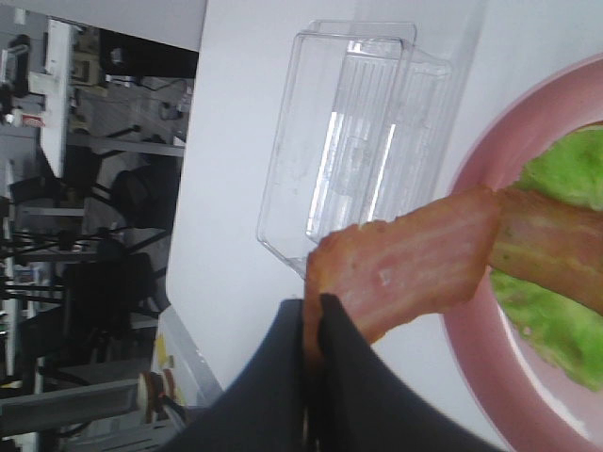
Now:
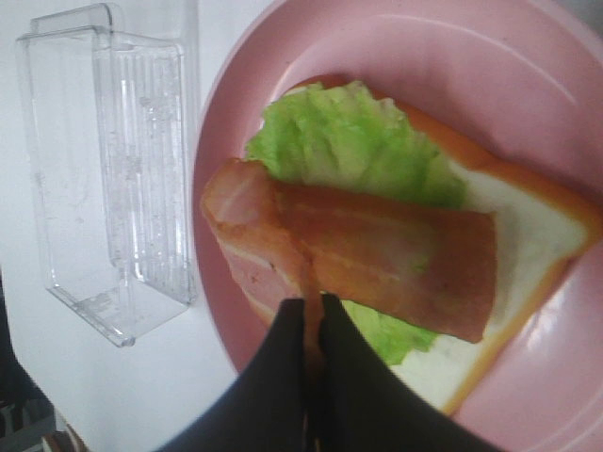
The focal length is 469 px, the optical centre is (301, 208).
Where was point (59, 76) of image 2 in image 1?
[309, 69]
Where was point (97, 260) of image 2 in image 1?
[295, 228]
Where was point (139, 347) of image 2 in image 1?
hidden
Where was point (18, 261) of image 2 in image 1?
[202, 212]
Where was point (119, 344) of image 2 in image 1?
hidden
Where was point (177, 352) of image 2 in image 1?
hidden
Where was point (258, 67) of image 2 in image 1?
[556, 100]
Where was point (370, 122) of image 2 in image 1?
out of view
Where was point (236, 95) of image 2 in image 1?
[523, 119]
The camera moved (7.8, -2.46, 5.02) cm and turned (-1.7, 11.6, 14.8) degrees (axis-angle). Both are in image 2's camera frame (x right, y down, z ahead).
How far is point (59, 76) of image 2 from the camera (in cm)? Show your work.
Match in image 1: (309, 69)
Lens distortion: small
Corrected for the turn = (309, 69) rotated by (1.7, -11.6, -14.8) degrees = (174, 65)
Parallax in x = 174 − 59 = 115 px
Pixels from centre = 174 − 301 = -127 px
Depth = (focal length × move right − pixels from centre × move ahead) / parallax = (469 × 7.8 − (-127) × 5.02) / 115 = (3658.2 − (-637.54)) / 115 = 4295.74 / 115 = 37.4 cm
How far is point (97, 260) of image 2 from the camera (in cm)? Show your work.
Match in image 1: (295, 228)
Lens distortion: small
Corrected for the turn = (295, 228) rotated by (1.7, -11.6, -14.8) degrees = (203, 228)
Parallax in x = 203 − 97 = 106 px
Pixels from centre = 203 − 301 = -98 px
Depth = (focal length × move right − pixels from centre × move ahead) / parallax = (469 × 7.8 − (-98) × 5.02) / 106 = (3658.2 − (-491.96)) / 106 = 4150.16 / 106 = 39.2 cm
